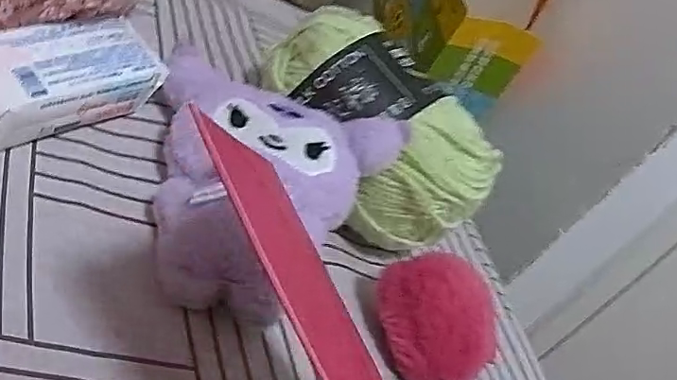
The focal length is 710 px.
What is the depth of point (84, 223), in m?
0.228
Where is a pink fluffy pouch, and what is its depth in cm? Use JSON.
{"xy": [436, 322], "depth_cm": 27.7}
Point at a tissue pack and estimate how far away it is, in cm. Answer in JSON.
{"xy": [58, 77], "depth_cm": 22.9}
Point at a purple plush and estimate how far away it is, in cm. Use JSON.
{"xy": [204, 237], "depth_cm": 22.6}
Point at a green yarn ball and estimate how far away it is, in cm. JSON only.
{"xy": [431, 157], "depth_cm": 30.1}
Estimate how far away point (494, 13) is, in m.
0.735
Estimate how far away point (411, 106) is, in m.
0.305
